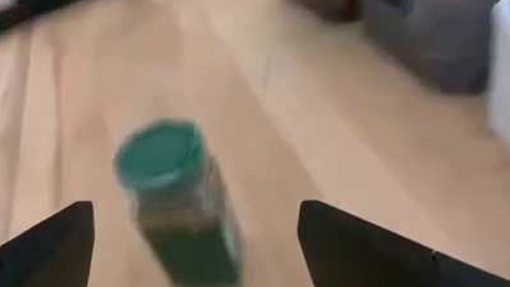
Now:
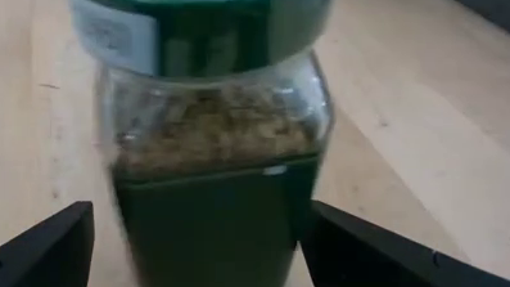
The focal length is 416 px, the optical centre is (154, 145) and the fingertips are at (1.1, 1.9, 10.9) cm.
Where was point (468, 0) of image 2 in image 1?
[386, 48]
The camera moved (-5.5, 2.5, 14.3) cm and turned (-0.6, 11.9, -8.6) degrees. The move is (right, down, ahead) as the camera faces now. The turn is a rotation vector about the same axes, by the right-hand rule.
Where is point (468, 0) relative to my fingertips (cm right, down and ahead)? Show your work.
Same point in image 1: (386, 48)
Lens distortion: small
Corrected for the turn = (386, 48) rotated by (0.6, -11.9, 8.6) degrees = (294, 79)
Shift in x = 294 − 468 = -174 px
Pixels from centre = 294 − 154 = 140 px
Depth = (focal length × move right − pixels from centre × move ahead) / shift = (416 × (-5.5) − 140 × 14.3) / (-174) = (-2288 − 2002) / (-174) = -4290 / (-174) = 24.7 cm
Right of the camera ≈ 18.9 cm
Down from the camera ≈ -8.7 cm
Offset = (right, down, depth) − fingertips = (18.9, -8.7, 24.7) − (1.1, 1.9, 10.9) = (17.8, -10.6, 13.8) cm
Would the fingertips close on that exact spot? no
